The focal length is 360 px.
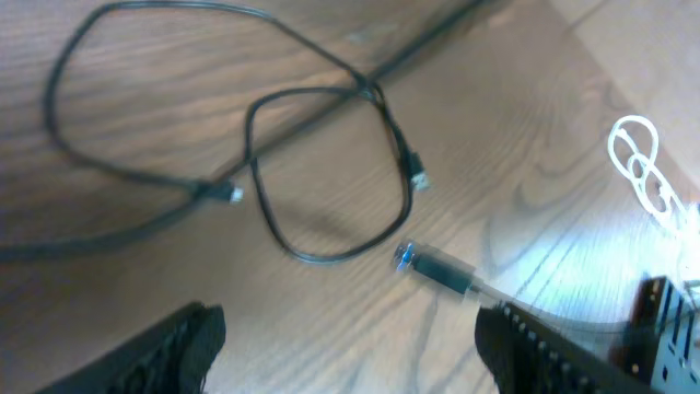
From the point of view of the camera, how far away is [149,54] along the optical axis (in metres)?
0.246

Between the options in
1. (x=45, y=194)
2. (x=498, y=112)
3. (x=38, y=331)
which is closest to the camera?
(x=38, y=331)

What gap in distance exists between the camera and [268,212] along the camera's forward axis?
0.241 m

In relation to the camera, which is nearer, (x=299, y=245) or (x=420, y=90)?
(x=299, y=245)

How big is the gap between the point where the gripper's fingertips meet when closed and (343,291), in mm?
155

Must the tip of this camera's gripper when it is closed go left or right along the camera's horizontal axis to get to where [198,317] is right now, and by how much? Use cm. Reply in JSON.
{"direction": "left", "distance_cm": 3.9}

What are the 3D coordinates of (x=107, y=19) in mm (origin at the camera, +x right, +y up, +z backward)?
(-168, 123, -242)

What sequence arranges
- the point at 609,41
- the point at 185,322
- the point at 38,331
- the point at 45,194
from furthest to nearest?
the point at 609,41
the point at 45,194
the point at 38,331
the point at 185,322

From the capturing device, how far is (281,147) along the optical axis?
10.56 inches

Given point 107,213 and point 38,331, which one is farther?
point 107,213

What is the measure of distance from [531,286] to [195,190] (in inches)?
12.13

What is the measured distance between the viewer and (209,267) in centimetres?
21.2

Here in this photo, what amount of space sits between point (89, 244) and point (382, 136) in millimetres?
230

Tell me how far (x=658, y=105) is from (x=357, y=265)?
0.702m

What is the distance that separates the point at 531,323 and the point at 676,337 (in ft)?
1.479

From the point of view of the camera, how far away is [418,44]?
1.332ft

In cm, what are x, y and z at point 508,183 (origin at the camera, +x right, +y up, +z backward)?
(16.9, 1.5, -38.5)

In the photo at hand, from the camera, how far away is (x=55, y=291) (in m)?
0.174

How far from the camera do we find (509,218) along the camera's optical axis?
1.192ft

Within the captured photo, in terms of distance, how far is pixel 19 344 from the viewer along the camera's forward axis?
6.36 inches

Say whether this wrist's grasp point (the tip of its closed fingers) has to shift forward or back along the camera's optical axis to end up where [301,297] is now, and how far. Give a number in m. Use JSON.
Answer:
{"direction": "forward", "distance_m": 0.136}

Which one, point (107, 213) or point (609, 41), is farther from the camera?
point (609, 41)

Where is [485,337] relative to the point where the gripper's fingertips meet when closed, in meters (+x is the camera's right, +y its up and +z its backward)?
(0.040, -0.007, -0.008)

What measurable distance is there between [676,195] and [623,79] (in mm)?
227

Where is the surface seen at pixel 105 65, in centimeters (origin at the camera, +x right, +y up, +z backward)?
(-16.1, 8.6, -22.9)

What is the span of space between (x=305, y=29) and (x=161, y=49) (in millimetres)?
131

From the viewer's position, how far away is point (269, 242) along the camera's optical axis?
0.773 feet
